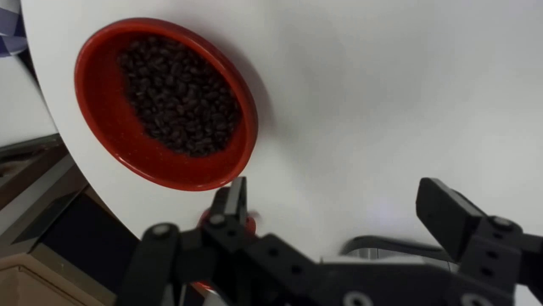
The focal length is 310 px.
Along the viewing direction, how far away is pixel (405, 199), in mm? Answer: 337
Who's closer to the camera, pixel (398, 99) or pixel (90, 244)? Answer: pixel (398, 99)
Distance of pixel (113, 126) from the lens, in mm? Answer: 314
